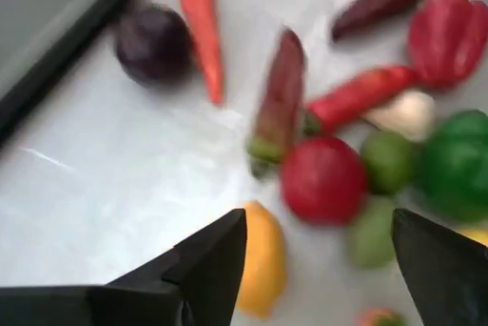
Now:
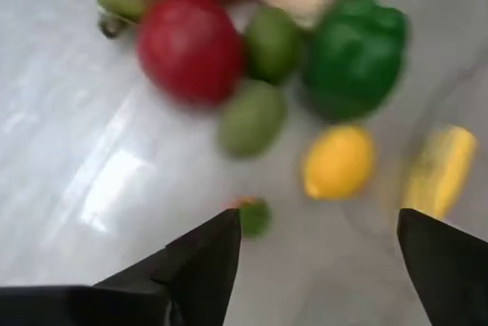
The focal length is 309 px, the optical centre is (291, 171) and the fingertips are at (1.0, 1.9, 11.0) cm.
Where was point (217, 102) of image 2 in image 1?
[346, 221]
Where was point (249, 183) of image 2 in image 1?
[382, 294]
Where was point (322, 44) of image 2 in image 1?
[440, 161]
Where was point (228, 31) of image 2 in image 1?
[353, 162]
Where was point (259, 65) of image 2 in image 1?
[378, 183]
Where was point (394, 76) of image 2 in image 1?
out of view
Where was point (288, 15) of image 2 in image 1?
[402, 135]
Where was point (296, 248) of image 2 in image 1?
out of view
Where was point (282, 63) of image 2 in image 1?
[399, 179]
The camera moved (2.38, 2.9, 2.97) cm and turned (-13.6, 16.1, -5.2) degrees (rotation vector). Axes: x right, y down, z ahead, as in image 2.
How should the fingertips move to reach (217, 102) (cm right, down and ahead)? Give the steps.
Same point in image 1: (346, 221)
Lens distortion: small
Without the rotation = (346, 221) rotated by (13.6, -16.1, 5.2) degrees = (257, 147)
Shift in y = 147 - 102 = 45 px
Pixels from centre = 147 - 171 = -24 px
Depth = (focal length × move down - pixels from centre × move ahead) / shift = (309 × 2.9 - (-24) × 2.97) / 45 = (896.1 - (-71.28)) / 45 = 967.38 / 45 = 21.5 cm
Right of the camera = (x - centre x) × depth / focal length = (217 - 291) × 21.5 / 309 = -5.1 cm
Down from the camera = (y - centre y) × depth / focal length = (102 - 171) × 21.5 / 309 = -4.8 cm
From the fingertips = (right, down, depth) - fingertips = (-5.1, -4.8, 21.5) - (1.0, 1.9, 11.0) = (-6.1, -6.7, 10.5) cm
Between the fingers? no
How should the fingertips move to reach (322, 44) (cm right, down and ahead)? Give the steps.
Same point in image 1: (440, 161)
Lens distortion: small
Without the rotation = (440, 161) rotated by (13.6, -16.1, 5.2) degrees = (350, 99)
Shift in y = 99 - 44 = 55 px
Pixels from centre = 99 - 171 = -72 px
Depth = (focal length × move down - pixels from centre × move ahead) / shift = (309 × 2.9 - (-72) × 2.97) / 55 = (896.1 - (-213.84)) / 55 = 1109.94 / 55 = 20.2 cm
Right of the camera = (x - centre x) × depth / focal length = (322 - 291) × 20.2 / 309 = 2.0 cm
Down from the camera = (y - centre y) × depth / focal length = (44 - 171) × 20.2 / 309 = -8.3 cm
From the fingertips = (right, down, depth) - fingertips = (2.0, -8.3, 20.2) - (1.0, 1.9, 11.0) = (1.0, -10.2, 9.2) cm
Between the fingers? no
